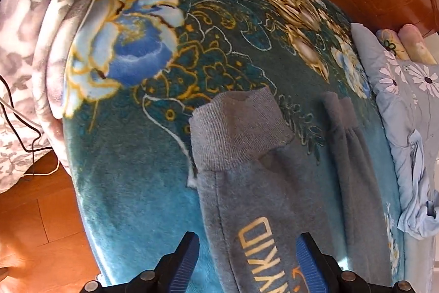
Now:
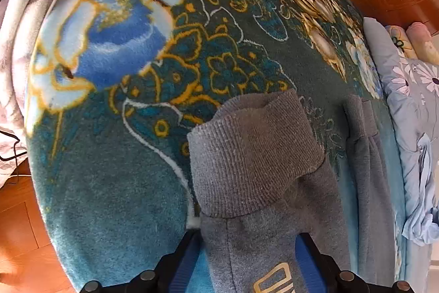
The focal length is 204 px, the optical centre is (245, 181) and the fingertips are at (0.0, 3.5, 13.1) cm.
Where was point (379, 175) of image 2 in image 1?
[361, 162]
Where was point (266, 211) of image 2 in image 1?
[244, 166]
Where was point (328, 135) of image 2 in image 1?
[307, 127]
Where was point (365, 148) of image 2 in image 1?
[342, 135]
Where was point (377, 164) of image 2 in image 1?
[358, 152]
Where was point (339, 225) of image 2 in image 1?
[314, 195]
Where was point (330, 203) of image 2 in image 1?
[303, 174]
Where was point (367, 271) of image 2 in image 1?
[355, 252]
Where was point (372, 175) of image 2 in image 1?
[354, 162]
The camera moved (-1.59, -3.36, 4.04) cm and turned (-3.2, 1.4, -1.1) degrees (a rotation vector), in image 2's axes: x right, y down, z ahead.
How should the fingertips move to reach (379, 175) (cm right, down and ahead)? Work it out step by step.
In image 1: (361, 162)
Lens distortion: too large to triangulate
Depth by eye ≈ 27.3 cm
Right of the camera ≈ 21.2 cm
Down from the camera ≈ -1.0 cm
Offset = (right, down, depth) - fingertips = (21.2, -1.0, 27.3) - (0.0, 3.5, 13.1) = (21.2, -4.5, 14.2) cm
Is that point where the fingertips would close? no
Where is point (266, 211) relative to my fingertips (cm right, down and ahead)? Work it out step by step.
In image 1: (244, 166)
Lens distortion: small
With the camera's turn undone = (244, 166) rotated by (3.2, -1.4, 1.1) degrees = (239, 154)
Shift in y = 154 - 211 = -57 px
Pixels from centre = 154 - 181 = -27 px
Depth = (focal length * move down - pixels from centre * move ahead) / shift = (204 * (-3.36) - (-27) * 4.04) / (-57) = (-685.44 - (-109.08)) / (-57) = -576.36 / (-57) = 10.1 cm
Right of the camera = (x - centre x) * depth / focal length = (266 - 245) * 10.1 / 204 = 1.0 cm
Down from the camera = (y - centre y) * depth / focal length = (211 - 181) * 10.1 / 204 = 1.5 cm
Offset = (right, down, depth) - fingertips = (1.0, 1.5, 10.1) - (0.0, 3.5, 13.1) = (1.0, -2.0, -3.0) cm
Is that point where the fingertips would close? no
